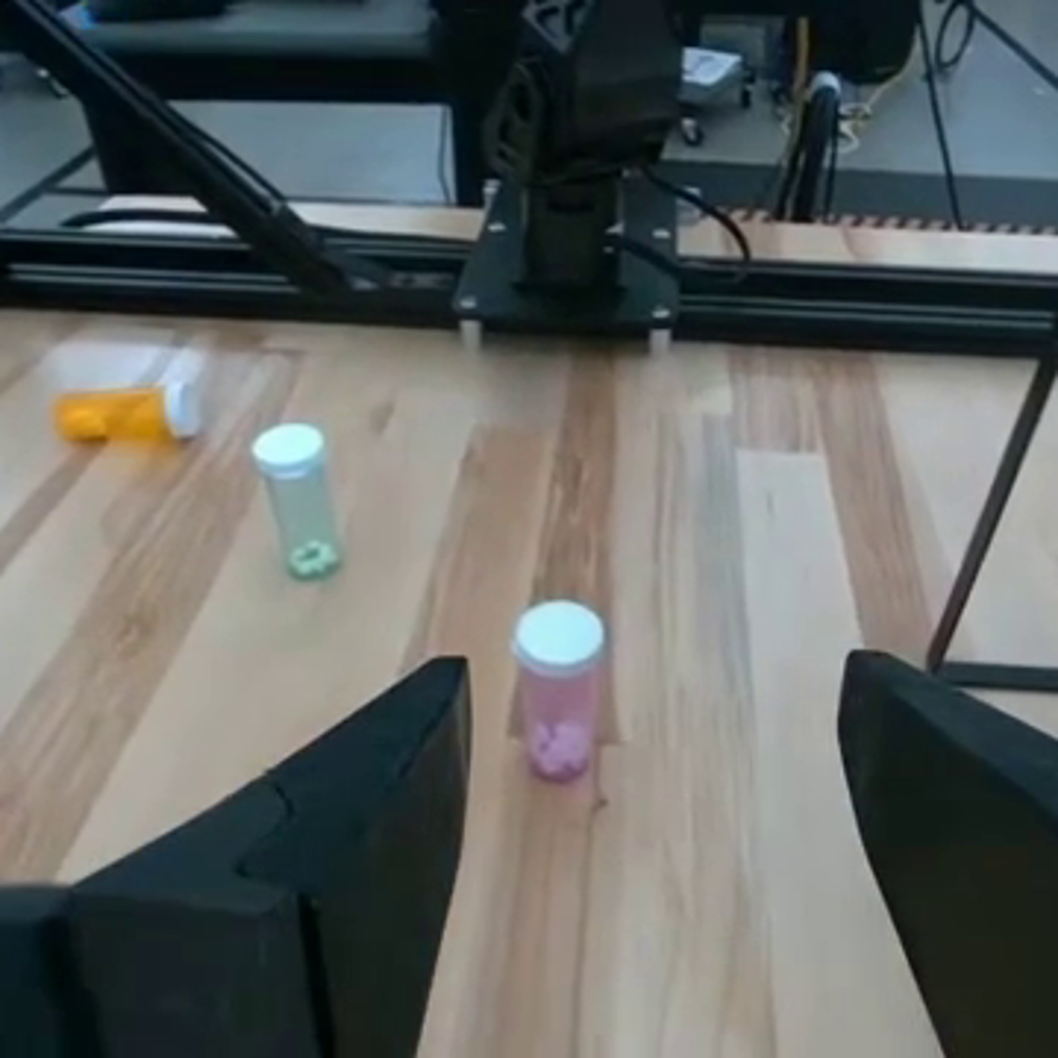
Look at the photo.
to get centred horizontally in the frame, the small orange bottle at (151, 412) needs to go right.
Pushing the small orange bottle at (151, 412) to the pink medicine bottle at (562, 630) moves it, in depth from the camera, closer
Moving the small orange bottle at (151, 412) over to the pink medicine bottle at (562, 630) requires a horizontal shift in the frame to the right.
The way the small orange bottle at (151, 412) must go, vertically in the frame, to land at the pink medicine bottle at (562, 630) is down.
